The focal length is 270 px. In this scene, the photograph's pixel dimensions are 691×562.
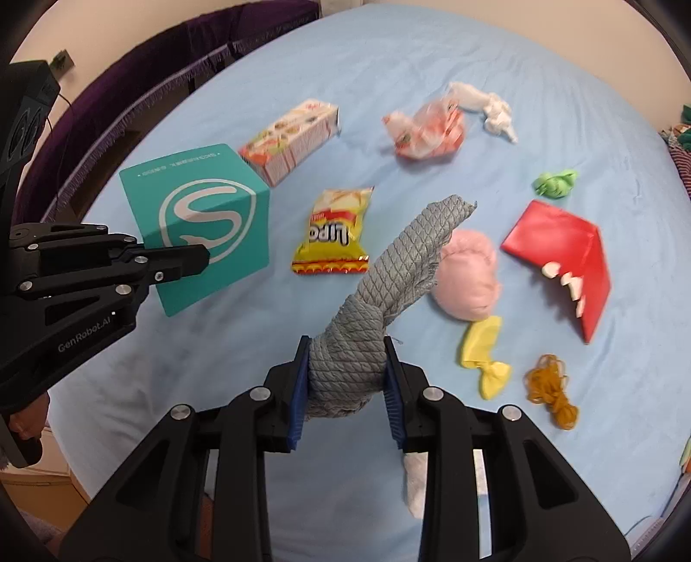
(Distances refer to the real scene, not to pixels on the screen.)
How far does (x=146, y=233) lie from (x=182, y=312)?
0.14 metres

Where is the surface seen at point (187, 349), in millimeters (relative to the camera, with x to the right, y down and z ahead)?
(-149, 68, 213)

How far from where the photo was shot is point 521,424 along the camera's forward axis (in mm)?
55

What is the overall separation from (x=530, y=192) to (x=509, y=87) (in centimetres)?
27.5

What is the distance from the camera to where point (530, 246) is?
19.8 centimetres

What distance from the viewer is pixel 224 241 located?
154 millimetres

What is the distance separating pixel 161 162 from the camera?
0.439ft

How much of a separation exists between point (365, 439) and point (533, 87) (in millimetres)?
630

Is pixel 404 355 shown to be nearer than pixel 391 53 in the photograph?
Yes

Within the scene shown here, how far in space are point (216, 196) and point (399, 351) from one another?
16.7 centimetres

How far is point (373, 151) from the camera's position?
270 millimetres

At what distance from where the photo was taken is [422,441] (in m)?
0.06

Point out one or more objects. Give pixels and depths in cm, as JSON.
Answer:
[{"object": "green crumpled scrap", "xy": [555, 183], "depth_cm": 21.3}, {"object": "folded red paper envelope", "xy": [562, 250], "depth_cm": 17.8}, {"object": "rolled grey cloth", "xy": [389, 276], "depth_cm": 10.6}, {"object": "yellow deflated balloon", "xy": [482, 350], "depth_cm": 18.2}]

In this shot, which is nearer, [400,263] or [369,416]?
[400,263]

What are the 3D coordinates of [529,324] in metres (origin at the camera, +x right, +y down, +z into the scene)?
(0.163, 0.041, 0.190)

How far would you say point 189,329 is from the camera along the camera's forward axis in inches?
8.66

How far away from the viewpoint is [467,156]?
257 mm

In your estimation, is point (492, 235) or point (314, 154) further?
point (314, 154)
